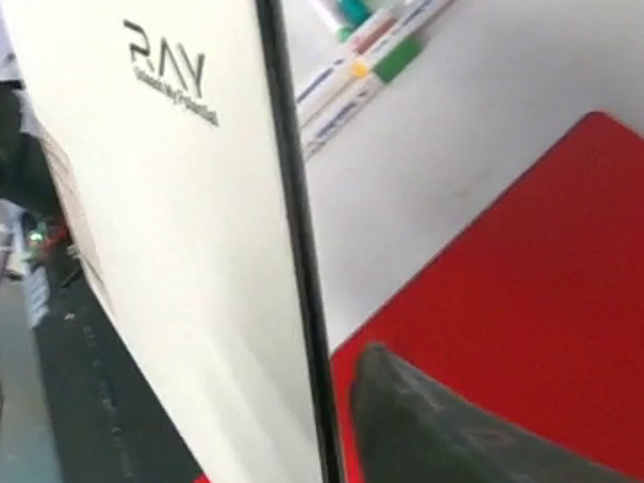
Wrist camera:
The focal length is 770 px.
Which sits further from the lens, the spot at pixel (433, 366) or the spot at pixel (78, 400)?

the spot at pixel (78, 400)

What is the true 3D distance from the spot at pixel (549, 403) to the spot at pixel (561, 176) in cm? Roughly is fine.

about 11 cm

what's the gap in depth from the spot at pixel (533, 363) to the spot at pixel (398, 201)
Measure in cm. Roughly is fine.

about 9 cm

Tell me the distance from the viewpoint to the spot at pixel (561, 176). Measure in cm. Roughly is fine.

about 40 cm

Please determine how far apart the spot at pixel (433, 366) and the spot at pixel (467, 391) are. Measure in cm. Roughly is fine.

about 2 cm

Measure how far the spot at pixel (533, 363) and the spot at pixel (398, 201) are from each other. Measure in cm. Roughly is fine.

about 13 cm

